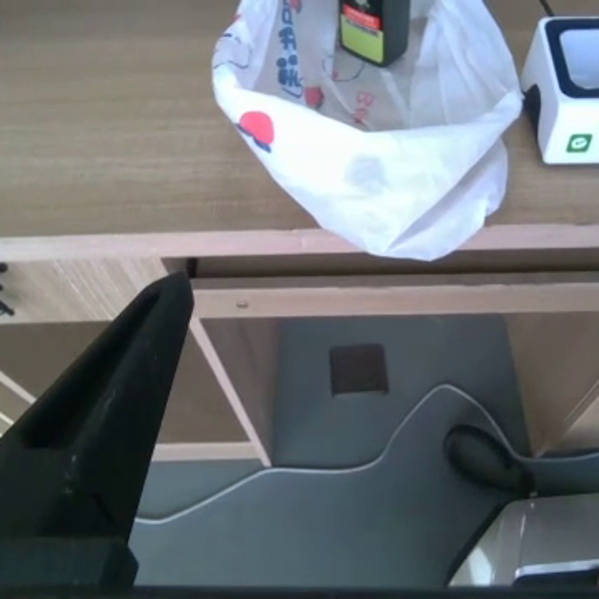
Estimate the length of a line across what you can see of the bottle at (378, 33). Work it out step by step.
Real size ≈ 6.4 cm
Edges: (340, 33), (408, 33)
Size in the image = 408 - 340 = 68 px
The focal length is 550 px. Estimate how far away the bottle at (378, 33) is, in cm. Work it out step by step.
Distance = focal length × real size / size in the image = 550 × 6.4 / 68 = 51.8 cm
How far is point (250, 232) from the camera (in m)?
0.41
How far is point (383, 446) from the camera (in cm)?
104.5
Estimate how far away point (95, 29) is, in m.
0.56
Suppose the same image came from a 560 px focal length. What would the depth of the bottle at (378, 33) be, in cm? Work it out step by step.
Distance = focal length × real size / size in the image = 560 × 6.4 / 68 = 52.7 cm
